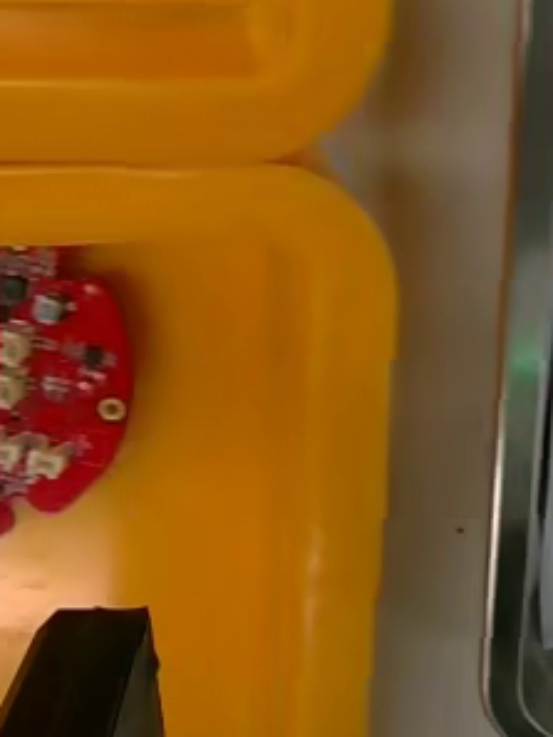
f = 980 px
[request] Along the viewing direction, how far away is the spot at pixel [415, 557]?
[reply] Approx. 11.8in
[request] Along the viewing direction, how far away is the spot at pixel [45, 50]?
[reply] Approx. 7.4in
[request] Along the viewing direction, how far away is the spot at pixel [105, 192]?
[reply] Approx. 6.8in
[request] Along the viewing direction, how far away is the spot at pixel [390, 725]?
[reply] Approx. 13.0in
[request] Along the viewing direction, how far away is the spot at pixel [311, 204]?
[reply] Approx. 7.0in
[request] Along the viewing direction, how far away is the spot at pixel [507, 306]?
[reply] Approx. 9.1in
